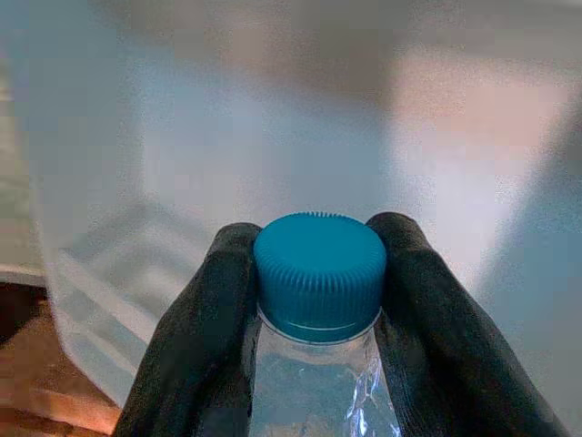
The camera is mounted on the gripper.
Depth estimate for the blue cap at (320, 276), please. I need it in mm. 70 millimeters
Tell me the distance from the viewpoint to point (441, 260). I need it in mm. 74 millimeters
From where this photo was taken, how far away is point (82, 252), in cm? 27.4 centimeters
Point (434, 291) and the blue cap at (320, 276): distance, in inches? 0.8 inches
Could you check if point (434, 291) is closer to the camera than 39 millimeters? no
